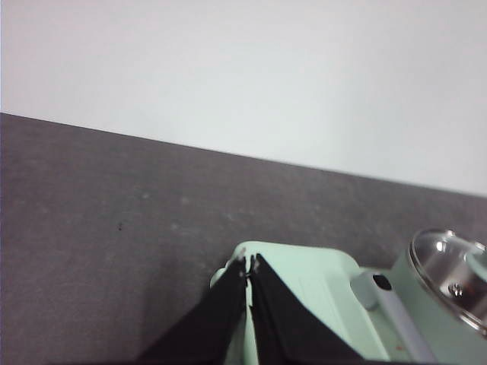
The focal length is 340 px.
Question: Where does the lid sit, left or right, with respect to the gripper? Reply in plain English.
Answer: Should be right.

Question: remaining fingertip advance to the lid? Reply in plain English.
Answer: Close to 256 mm.

